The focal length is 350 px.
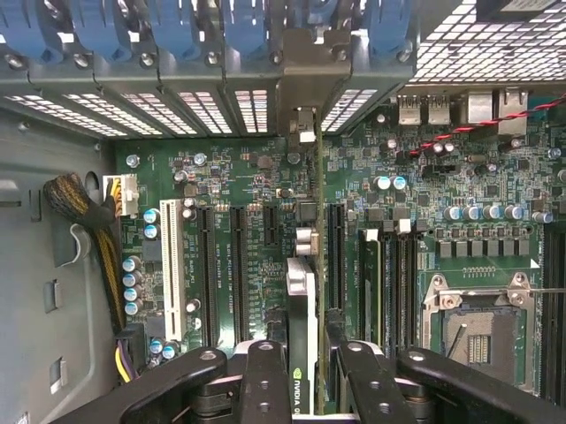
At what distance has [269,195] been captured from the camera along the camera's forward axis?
22.1 cm

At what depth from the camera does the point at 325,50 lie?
10.8 cm

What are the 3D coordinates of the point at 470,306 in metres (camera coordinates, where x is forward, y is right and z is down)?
(0.228, 0.125, 0.060)

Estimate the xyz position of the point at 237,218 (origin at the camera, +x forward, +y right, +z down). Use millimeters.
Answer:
(219, -28, 1)

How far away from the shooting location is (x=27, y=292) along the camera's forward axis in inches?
5.74

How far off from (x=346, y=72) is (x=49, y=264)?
0.506 ft

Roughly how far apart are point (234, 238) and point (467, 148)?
0.161 meters

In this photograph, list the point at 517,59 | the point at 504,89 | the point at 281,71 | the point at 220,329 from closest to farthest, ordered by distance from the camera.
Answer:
the point at 281,71 < the point at 517,59 < the point at 504,89 < the point at 220,329

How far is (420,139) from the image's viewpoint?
0.721ft

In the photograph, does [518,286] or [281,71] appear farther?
[518,286]

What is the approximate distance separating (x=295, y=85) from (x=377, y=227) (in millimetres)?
130

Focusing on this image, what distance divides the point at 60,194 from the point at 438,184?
0.693ft

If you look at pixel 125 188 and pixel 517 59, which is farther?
pixel 125 188

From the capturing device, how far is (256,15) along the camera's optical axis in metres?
0.096

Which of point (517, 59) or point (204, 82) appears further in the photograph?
point (517, 59)

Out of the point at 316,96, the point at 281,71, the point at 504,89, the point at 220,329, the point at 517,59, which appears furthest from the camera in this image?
the point at 220,329

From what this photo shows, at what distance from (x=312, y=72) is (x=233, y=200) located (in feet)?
0.406

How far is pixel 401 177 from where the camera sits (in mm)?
220

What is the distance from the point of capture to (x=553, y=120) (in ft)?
0.736

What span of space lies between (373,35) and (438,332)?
0.648 ft

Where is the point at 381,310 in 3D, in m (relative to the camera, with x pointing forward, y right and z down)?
(0.224, 0.064, 0.061)

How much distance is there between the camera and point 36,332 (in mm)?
151

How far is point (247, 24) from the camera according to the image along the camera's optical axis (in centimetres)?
9.6
